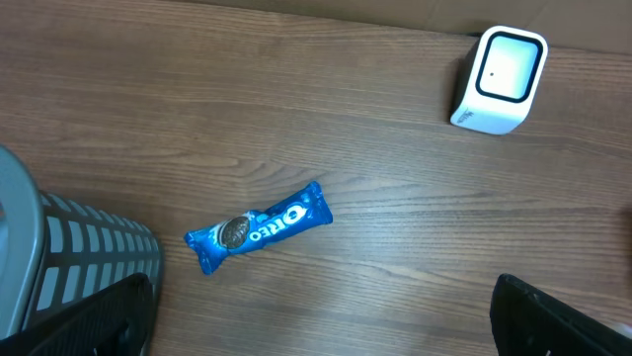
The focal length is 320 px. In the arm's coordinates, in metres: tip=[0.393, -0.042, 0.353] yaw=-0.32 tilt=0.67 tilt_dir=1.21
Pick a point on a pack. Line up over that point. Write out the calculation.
Pack: at (259, 229)
Where the gripper would land: (308, 258)
Offset right in the image ≈ -0.065 m
Offset up in the image ≈ 0.037 m
Image right, in the arm's axes = (cos(yaw), sin(yaw)) = (cos(-0.32), sin(-0.32)) = (0.949, -0.315)
Image up, in the arm's axes = (-sin(yaw), cos(yaw)) = (0.315, 0.949)
Move = offset right · image right + offset up · image up = -0.065 · (0.949, -0.315) + 0.037 · (0.315, 0.949) = (-0.050, 0.056) m
Target = tip + move = (0.393, -0.042) + (-0.050, 0.056) = (0.343, 0.014) m
Length of the move = √((-0.050)² + 0.056²) = 0.075 m
Lined up to begin with (within 0.02 m)? 0.075 ≥ 0.02, so no
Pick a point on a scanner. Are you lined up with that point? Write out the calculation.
Scanner: at (499, 80)
Where the gripper would land: (308, 258)
Offset right in the image ≈ 0.249 m
Offset up in the image ≈ 0.234 m
Image right, in the arm's axes = (cos(yaw), sin(yaw)) = (cos(-0.32), sin(-0.32)) = (0.949, -0.315)
Image up, in the arm's axes = (-sin(yaw), cos(yaw)) = (0.315, 0.949)
Move = offset right · image right + offset up · image up = 0.249 · (0.949, -0.315) + 0.234 · (0.315, 0.949) = (0.310, 0.144) m
Target = tip + move = (0.393, -0.042) + (0.310, 0.144) = (0.703, 0.102) m
Length of the move = √(0.310² + 0.144²) = 0.342 m
Lined up (within 0.02 m)? 0.342 ≥ 0.02, so no
